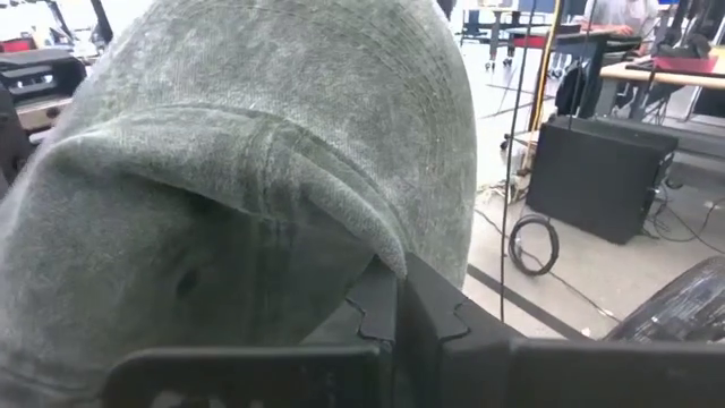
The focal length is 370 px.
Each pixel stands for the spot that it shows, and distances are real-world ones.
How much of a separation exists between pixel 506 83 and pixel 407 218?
5426 mm

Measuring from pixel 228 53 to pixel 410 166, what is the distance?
0.068 meters

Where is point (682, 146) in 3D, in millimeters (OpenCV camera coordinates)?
(1740, -320, 1956)

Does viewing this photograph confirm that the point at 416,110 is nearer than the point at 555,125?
Yes

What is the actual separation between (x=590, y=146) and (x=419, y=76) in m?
2.234

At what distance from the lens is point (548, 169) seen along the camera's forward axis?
7.214 feet

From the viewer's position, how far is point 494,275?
185.0 cm

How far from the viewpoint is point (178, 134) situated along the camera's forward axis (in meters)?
0.099

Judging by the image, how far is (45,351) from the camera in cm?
11.3

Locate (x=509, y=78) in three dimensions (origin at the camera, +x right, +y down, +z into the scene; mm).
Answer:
(2031, -1727, 4948)

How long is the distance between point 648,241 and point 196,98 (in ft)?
8.387

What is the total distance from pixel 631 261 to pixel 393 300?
2325mm

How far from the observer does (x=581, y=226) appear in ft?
7.113

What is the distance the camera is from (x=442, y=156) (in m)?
0.130

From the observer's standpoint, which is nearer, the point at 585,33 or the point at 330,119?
the point at 330,119

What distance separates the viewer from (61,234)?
0.109 m

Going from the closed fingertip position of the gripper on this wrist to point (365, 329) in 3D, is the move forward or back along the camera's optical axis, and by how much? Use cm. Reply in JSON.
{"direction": "back", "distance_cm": 4.7}

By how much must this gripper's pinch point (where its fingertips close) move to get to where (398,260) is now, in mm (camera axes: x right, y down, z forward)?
(-1, -5, -15)

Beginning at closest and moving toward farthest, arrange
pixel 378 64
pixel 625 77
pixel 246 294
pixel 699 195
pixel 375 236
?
pixel 375 236, pixel 378 64, pixel 246 294, pixel 625 77, pixel 699 195

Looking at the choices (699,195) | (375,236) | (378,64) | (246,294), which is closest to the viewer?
(375,236)

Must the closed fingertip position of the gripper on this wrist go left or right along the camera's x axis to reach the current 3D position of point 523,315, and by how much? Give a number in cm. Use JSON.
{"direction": "right", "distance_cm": 71.7}

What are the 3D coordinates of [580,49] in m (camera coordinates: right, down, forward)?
(1.518, -1.076, 2.495)

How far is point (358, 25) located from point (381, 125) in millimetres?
34

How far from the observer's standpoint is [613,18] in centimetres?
262.0

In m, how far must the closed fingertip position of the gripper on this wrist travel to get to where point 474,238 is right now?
2.143

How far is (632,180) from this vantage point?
1886mm

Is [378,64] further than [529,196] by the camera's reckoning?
No
